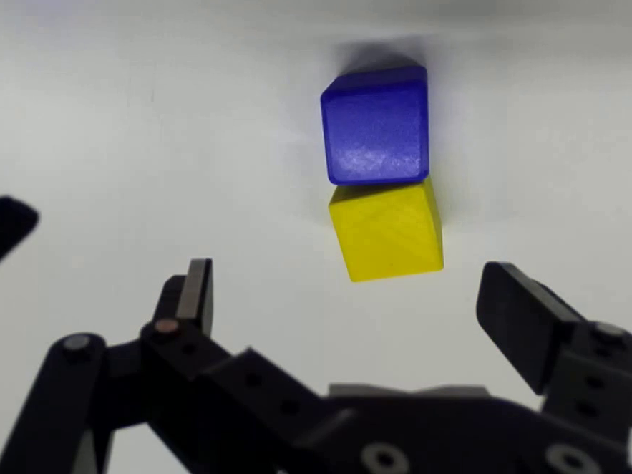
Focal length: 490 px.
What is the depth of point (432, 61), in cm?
26.1
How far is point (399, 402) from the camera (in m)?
0.084
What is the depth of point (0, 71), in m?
0.353
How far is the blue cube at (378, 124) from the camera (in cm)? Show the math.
True size ≈ 4.8 cm
Opposite edges: (324, 127), (427, 123)
Size in pixels = √((427 − 324)² + (127 − 123)²) = 103 px
Distance from the camera = focal length × true size / size in pixels = 490 × 4.8 / 103 = 22.8 cm
